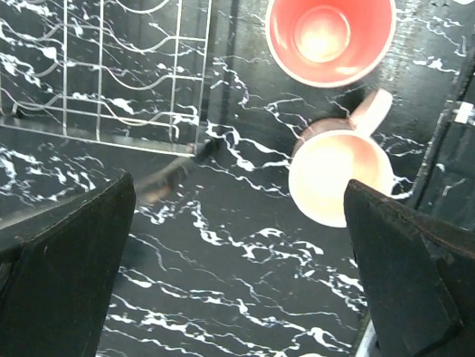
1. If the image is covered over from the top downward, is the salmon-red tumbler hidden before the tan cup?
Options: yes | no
yes
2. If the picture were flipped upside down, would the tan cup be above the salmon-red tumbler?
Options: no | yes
yes
